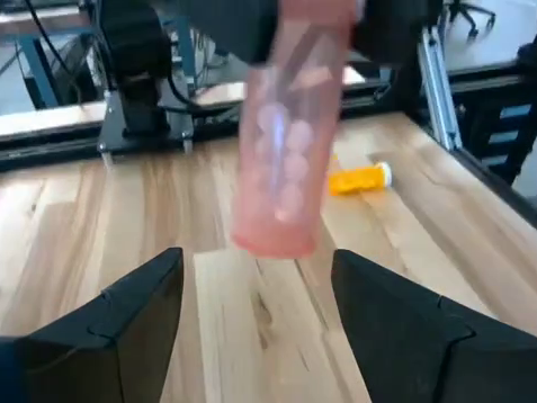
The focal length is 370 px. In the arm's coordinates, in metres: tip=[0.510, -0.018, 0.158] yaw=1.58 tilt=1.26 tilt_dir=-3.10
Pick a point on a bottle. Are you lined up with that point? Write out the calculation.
Bottle: pixel (285, 144)
Where the gripper would land if it went straight down: (265, 267)
Gap right in the image ≈ 0.007 m
Gap up in the image ≈ 0.001 m
Image right, in the arm's axes = (cos(yaw), sin(yaw)) = (cos(1.58), sin(1.58)) = (-0.009, 1.000)
Image up, in the arm's axes = (-sin(yaw), cos(yaw)) = (-1.000, -0.009)
Move = gap right × image right + gap up × image up = 0.007 × (-0.009, 1.000) + 0.001 × (-1.000, -0.009) = (-0.001, 0.007) m
New position = tip + move = (0.510, -0.018) + (-0.001, 0.007) = (0.509, -0.011) m
Length of the move = √((-0.001)² + 0.007²) = 0.007 m
Lined up (within 0.02 m)? 0.007 < 0.02, so yes
